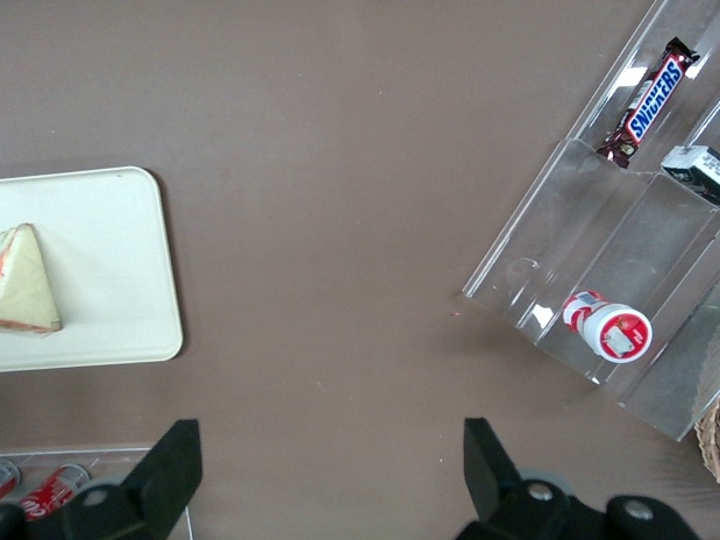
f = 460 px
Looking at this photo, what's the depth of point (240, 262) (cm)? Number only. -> 60.6
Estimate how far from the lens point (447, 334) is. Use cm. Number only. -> 60.6
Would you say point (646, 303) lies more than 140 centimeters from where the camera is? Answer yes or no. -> No
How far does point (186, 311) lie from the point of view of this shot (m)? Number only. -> 0.627
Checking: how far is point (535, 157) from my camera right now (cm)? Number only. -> 55.7
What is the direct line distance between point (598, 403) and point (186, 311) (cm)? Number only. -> 55.9
